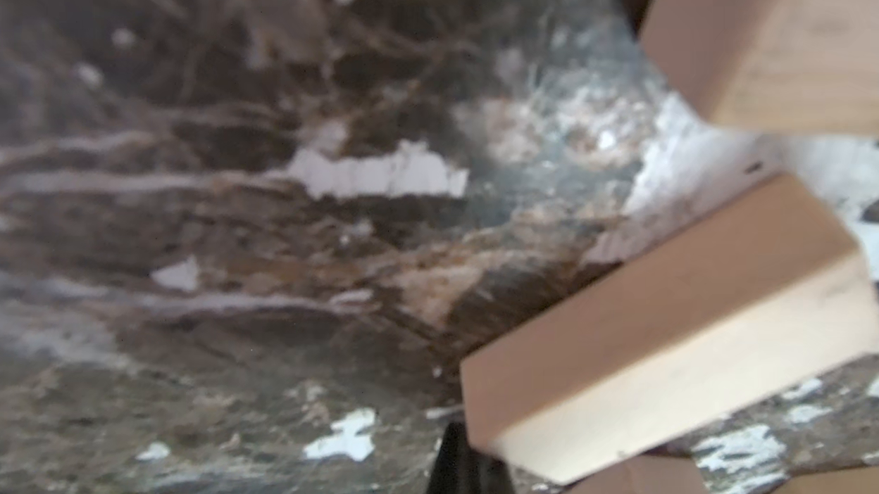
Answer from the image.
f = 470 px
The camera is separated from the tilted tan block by 65 mm.
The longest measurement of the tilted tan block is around 60 mm.
